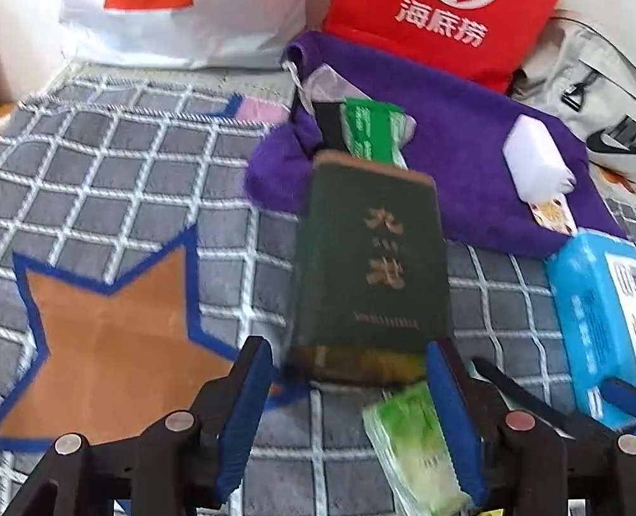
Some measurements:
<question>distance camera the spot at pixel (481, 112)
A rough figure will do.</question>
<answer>16 inches</answer>
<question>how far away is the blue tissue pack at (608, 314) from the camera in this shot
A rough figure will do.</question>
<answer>9 inches</answer>
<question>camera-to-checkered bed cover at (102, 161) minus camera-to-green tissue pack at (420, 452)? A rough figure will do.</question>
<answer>3 inches</answer>
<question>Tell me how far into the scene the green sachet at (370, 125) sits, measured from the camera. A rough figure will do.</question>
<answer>13 inches</answer>
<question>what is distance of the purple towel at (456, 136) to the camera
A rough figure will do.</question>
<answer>15 inches</answer>
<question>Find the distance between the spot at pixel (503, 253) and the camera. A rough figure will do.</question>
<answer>12 inches</answer>
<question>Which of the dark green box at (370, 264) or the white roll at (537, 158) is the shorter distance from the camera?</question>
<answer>the dark green box</answer>
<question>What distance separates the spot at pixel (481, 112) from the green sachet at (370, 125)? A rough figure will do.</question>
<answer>7 inches</answer>
